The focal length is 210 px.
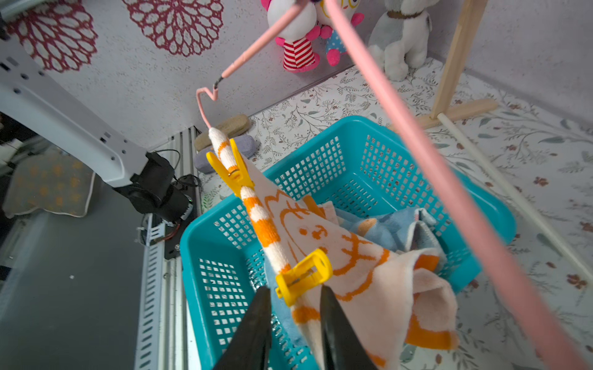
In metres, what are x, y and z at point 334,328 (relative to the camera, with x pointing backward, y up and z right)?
(-0.069, -0.046, 0.014)

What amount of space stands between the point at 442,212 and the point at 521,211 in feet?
0.464

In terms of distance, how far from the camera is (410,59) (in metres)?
0.552

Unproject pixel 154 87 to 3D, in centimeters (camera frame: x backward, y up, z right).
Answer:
(-57.8, 24.4, -39.1)

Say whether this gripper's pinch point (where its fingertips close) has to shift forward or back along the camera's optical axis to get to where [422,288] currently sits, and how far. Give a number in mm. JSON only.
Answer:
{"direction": "forward", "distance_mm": 87}

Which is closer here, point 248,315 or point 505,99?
point 248,315

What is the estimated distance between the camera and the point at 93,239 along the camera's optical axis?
0.504m

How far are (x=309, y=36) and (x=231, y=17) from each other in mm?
210

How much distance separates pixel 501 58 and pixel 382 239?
53.2 cm

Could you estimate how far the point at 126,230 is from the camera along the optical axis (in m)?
0.495

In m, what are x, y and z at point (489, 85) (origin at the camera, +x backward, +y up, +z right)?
(-0.470, 0.202, 0.445)

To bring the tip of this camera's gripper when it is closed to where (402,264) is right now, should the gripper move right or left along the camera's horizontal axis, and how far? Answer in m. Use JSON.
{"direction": "right", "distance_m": 0.092}

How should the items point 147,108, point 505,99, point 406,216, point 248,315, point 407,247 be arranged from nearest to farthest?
point 248,315
point 407,247
point 406,216
point 505,99
point 147,108

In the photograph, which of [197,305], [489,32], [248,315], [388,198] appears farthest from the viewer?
[489,32]

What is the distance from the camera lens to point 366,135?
14.05 inches

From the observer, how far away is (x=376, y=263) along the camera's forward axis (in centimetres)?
20.4

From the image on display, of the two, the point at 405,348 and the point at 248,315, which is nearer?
the point at 248,315

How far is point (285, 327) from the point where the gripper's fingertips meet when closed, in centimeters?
23.0

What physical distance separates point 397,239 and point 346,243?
0.375 feet

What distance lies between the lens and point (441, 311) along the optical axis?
18.9cm

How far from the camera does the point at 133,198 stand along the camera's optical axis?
35.8 cm

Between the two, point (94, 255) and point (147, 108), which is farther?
point (147, 108)

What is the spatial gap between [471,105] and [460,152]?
12.2cm

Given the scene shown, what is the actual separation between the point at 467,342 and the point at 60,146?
22.85 inches

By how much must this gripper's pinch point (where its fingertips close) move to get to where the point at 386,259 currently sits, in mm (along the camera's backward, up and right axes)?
(-114, -23, 93)

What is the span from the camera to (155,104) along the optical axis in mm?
608

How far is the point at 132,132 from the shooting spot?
2.082ft
